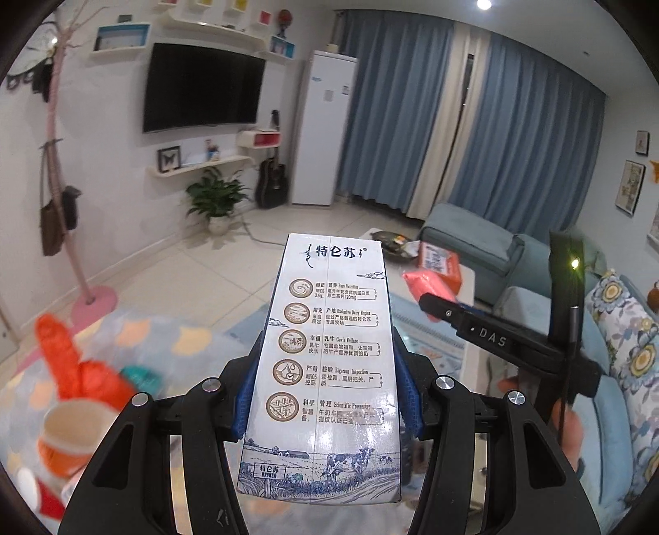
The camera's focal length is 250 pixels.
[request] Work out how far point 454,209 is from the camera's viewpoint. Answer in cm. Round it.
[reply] 222 centimetres.
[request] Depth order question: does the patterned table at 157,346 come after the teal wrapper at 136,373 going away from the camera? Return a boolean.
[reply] True
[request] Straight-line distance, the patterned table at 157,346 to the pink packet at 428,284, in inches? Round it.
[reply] 13 inches.
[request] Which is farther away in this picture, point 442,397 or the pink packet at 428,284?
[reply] The pink packet at 428,284.
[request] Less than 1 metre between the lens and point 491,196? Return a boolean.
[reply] False
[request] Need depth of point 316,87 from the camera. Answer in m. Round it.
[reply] 1.98 metres.
